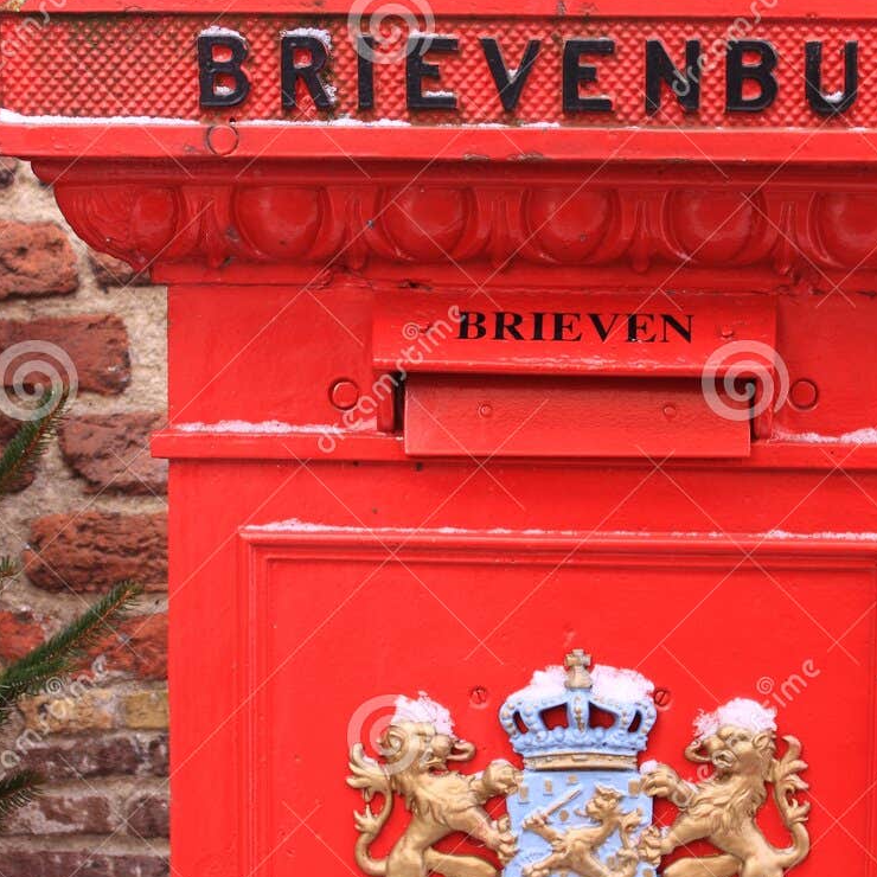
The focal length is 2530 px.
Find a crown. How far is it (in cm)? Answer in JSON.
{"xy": [580, 716], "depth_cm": 159.3}
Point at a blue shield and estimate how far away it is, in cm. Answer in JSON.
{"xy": [580, 853], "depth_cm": 160.0}
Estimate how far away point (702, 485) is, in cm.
159.6
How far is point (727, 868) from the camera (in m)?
1.605
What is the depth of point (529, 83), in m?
1.460
